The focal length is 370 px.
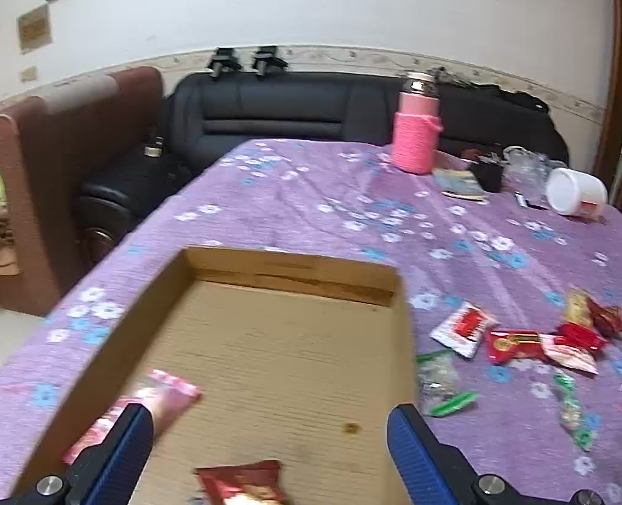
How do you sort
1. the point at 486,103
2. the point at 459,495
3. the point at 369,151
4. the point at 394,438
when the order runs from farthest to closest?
the point at 486,103 > the point at 369,151 > the point at 394,438 > the point at 459,495

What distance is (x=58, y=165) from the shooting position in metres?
1.111

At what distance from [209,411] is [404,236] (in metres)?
0.314

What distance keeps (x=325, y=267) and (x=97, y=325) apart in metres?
0.211

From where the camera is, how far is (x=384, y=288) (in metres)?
0.329

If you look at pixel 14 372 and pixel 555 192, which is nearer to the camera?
pixel 14 372

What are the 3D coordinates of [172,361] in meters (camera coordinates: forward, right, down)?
(0.262, -0.105, 0.082)

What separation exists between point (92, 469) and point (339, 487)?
164 mm

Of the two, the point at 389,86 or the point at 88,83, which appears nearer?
the point at 88,83

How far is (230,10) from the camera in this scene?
4.994ft

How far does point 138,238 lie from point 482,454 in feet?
1.354

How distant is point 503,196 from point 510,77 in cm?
133.5

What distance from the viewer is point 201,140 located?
1.563m

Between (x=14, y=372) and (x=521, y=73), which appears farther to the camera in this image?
(x=521, y=73)

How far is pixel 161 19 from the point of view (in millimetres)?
1553

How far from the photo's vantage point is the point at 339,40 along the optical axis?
1.561 m

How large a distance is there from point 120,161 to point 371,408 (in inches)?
59.76

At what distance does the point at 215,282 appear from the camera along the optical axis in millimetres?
352

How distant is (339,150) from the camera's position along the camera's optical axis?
2.411ft

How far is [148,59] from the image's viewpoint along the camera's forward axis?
66.00 inches

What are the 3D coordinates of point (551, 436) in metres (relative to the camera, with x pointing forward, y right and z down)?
(0.217, 0.191, 0.130)

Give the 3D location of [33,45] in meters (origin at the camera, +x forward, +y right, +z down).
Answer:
(1.607, -1.671, -1.426)

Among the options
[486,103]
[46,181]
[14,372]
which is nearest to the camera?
[14,372]
